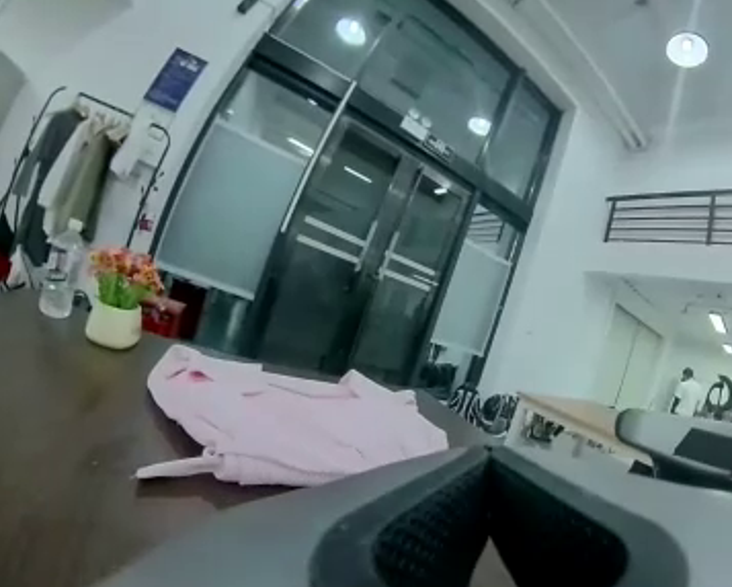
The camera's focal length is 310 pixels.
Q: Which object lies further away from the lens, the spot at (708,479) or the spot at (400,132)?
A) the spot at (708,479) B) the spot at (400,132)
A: B)
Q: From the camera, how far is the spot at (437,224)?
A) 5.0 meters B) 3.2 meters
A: B)
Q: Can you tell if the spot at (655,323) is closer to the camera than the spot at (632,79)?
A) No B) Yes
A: A)
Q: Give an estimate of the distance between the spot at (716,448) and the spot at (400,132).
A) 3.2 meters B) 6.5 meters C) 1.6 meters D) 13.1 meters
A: A)
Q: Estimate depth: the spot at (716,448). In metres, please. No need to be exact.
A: 0.1 meters
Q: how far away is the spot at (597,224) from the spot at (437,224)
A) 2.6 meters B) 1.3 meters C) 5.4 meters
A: A)
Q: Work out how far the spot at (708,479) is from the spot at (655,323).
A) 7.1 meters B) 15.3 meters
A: A)
